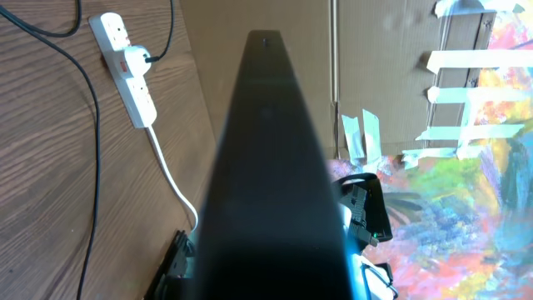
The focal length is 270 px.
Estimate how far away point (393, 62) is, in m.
0.82
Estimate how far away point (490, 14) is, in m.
0.74
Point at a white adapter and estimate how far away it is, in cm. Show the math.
Position in the image: (125, 57)
Opposite edges: (111, 75), (144, 61)
Size in the image = sqrt((144 - 111)^2 + (75 - 61)^2) = 36 px
Physical size: about 6.4 cm
Distance from the camera = focal length * physical size / size in the image = 270 * 6.4 / 36 = 48.0 cm
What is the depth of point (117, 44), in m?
0.47
